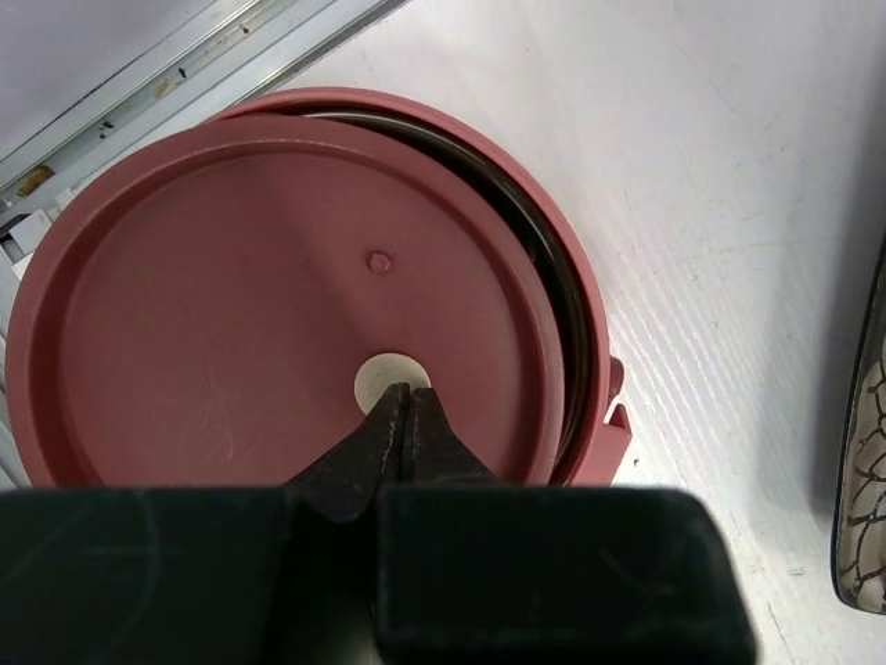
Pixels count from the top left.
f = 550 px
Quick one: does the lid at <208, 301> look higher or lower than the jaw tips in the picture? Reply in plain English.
The lid at <208, 301> is higher in the picture.
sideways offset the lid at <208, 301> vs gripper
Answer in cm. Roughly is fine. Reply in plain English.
My estimate is 6 cm left.
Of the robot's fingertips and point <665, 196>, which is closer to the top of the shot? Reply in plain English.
Point <665, 196> is nearer the top of the shot than the robot's fingertips.
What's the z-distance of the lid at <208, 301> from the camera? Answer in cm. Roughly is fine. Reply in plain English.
Around 15 cm.
